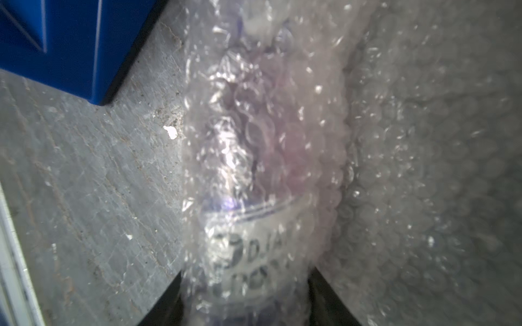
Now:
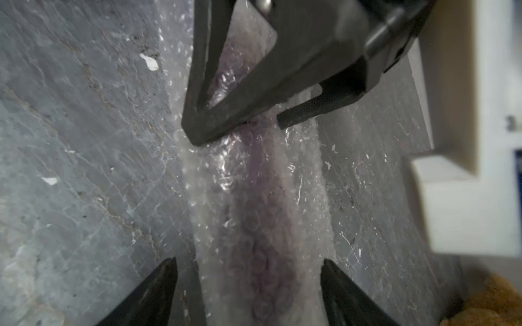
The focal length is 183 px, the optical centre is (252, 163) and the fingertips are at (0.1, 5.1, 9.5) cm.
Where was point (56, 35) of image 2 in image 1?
[118, 134]
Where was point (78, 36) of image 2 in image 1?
[127, 129]
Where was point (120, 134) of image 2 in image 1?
[157, 203]
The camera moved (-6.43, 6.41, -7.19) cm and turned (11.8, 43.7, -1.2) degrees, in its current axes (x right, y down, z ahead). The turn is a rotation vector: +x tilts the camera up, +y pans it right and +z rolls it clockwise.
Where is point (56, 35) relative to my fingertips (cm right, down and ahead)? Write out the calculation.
Same point in image 1: (118, 134)
Lens distortion: small
Without the rotation = (118, 134) rotated by (-11.8, -43.7, 1.2) degrees = (-708, 127)
Parallax in x = -708 - 56 = -764 px
Pixels from centre = -708 - 252 = -960 px
Depth = (focal length * move right - pixels from centre * move ahead) / parallax = (183 * (-6.43) - (-960) * (-7.19)) / (-764) = (-1176.69 - 6902.4) / (-764) = -8079.09 / (-764) = 10.6 cm
Right of the camera: about -11.3 cm
Down from the camera: about -6.9 cm
Offset = (right, down, depth) - fingertips = (-11.3, -6.9, 10.6) - (0.1, 5.1, 9.5) = (-11.4, -12.0, 1.1) cm
Between the fingers? no
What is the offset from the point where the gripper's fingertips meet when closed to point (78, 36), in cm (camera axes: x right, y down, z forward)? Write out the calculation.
Same point in image 1: (127, 129)
Lens distortion: small
Without the rotation = (127, 129) rotated by (-11.8, -43.7, 1.2) degrees = (-548, 117)
Parallax in x = -548 - 78 = -626 px
Pixels from centre = -548 - 252 = -800 px
Depth = (focal length * move right - pixels from centre * move ahead) / parallax = (183 * (-6.43) - (-800) * (-7.19)) / (-626) = (-1176.69 - 5752) / (-626) = -6928.69 / (-626) = 11.1 cm
Right of the camera: about -10.6 cm
Down from the camera: about -7.2 cm
Offset = (right, down, depth) - fingertips = (-10.6, -7.2, 11.1) - (0.1, 5.1, 9.5) = (-10.7, -12.3, 1.6) cm
Between the fingers? no
